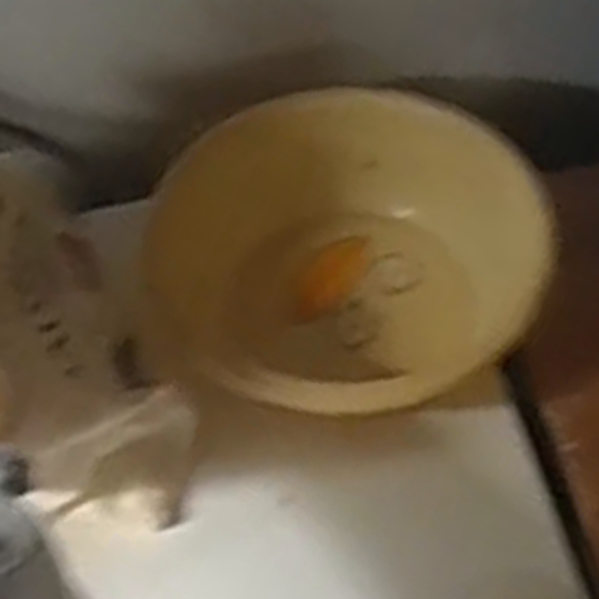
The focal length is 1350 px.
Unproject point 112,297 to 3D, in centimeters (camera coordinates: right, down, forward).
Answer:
(-10.3, -0.1, 75.0)

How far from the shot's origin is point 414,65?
2.929ft

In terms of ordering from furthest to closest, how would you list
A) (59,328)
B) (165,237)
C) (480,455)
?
(165,237)
(480,455)
(59,328)

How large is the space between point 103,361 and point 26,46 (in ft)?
0.78

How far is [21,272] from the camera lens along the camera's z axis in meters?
0.68

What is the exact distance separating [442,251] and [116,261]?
19.7 centimetres

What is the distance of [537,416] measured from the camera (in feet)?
2.54

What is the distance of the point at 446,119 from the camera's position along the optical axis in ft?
2.66

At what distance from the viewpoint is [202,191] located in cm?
83.6

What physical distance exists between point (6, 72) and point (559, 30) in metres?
0.37

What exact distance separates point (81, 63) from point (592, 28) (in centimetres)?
34.6

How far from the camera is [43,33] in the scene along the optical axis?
0.83 metres

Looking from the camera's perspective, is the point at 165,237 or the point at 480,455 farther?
the point at 165,237

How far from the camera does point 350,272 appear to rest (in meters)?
0.86

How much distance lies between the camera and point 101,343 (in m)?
0.71

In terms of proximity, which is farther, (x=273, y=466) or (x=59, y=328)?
(x=273, y=466)

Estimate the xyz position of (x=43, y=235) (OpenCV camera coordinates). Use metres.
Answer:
(-0.135, -0.034, 0.713)

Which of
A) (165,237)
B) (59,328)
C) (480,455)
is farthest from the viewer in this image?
(165,237)

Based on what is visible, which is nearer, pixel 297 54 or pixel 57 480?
pixel 57 480

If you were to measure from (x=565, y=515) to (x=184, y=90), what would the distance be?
36.9 centimetres

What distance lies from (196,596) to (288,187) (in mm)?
265

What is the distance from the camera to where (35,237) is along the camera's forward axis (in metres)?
0.71

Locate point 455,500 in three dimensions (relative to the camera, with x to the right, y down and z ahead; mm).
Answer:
(86, 111, 743)
